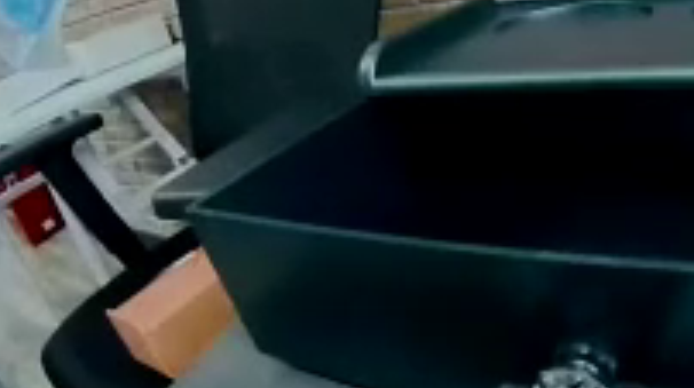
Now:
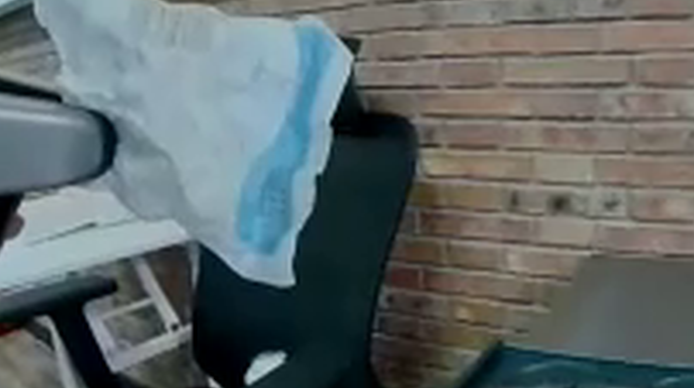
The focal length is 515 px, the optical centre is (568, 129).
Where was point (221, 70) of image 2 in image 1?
moved
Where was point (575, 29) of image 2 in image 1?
out of view
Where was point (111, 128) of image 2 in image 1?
moved
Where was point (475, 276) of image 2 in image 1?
hidden
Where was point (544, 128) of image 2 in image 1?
out of view
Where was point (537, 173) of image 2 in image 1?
out of view
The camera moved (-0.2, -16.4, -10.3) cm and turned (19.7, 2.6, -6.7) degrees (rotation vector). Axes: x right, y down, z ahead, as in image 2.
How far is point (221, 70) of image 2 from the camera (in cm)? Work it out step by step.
In image 1: it moved, so can't triangulate
Depth by eye ≈ 16.0 cm
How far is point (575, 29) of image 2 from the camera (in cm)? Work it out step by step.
In image 1: out of view, so can't triangulate
Depth by eye ≈ 93.4 cm
